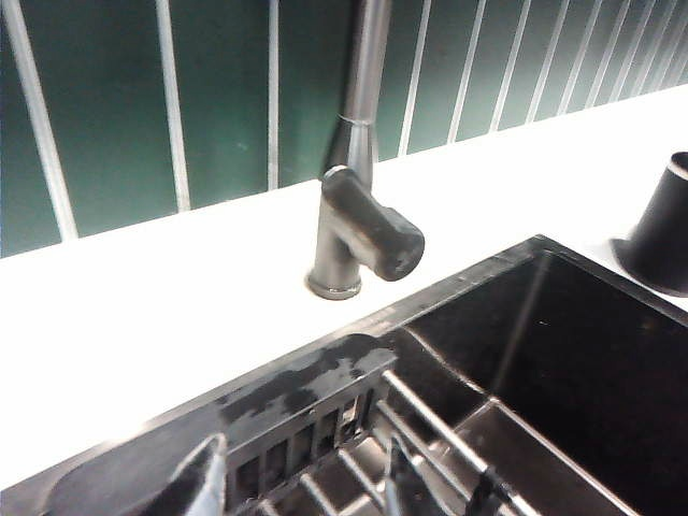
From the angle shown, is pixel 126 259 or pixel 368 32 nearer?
pixel 368 32

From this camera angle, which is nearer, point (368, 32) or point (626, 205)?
point (368, 32)

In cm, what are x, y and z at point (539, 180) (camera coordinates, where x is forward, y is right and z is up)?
(63.2, 24.0, 10.2)

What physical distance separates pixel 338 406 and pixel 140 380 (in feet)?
0.414

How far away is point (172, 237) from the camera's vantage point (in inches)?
14.33

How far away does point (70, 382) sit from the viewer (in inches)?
11.87

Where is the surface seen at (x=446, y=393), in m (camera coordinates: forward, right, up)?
(0.493, 0.094, -0.136)

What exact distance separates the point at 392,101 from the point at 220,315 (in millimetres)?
251

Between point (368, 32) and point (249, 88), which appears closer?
point (368, 32)

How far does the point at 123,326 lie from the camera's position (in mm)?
344

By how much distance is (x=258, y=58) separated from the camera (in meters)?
0.348

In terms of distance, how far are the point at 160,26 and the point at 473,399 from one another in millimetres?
466

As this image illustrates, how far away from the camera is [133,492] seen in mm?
243

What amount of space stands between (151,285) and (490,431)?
1.283 feet

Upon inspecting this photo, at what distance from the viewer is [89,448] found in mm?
262

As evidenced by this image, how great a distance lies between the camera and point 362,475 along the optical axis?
33.8 cm

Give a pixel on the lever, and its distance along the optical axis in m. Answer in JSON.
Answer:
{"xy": [371, 231], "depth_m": 0.293}

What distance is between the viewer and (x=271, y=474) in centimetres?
31.0
